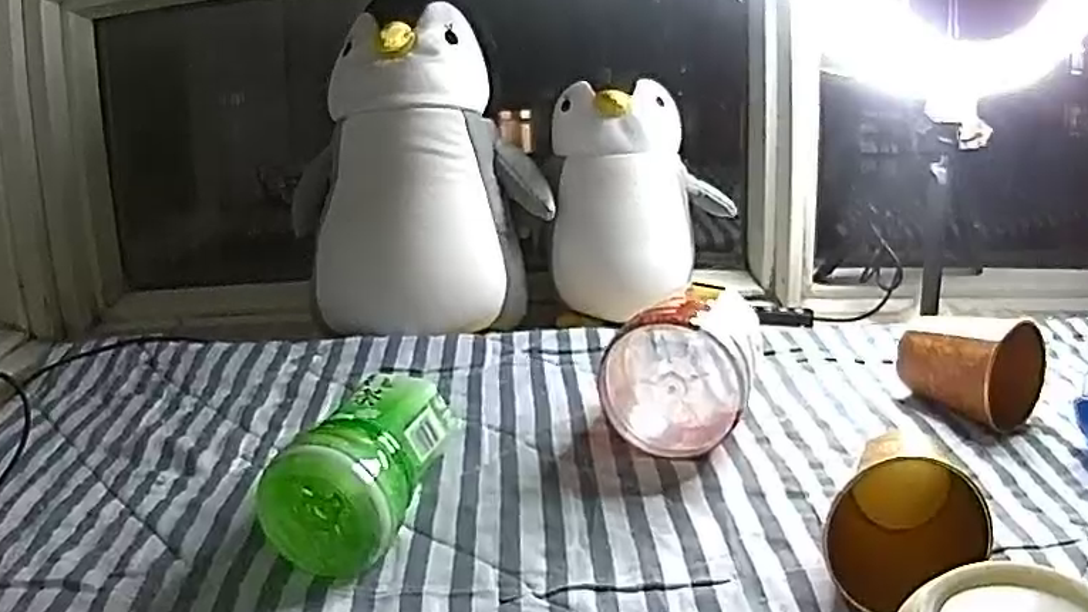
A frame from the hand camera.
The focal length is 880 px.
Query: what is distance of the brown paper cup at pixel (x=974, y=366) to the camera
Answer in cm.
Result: The depth is 49.5 centimeters.
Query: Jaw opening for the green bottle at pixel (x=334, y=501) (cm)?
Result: My estimate is 5.9 centimeters.
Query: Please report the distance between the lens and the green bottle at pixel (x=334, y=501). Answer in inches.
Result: That's 15.1 inches.
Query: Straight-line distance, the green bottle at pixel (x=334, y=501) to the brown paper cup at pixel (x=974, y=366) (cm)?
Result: Around 38.2 centimeters, point to point.
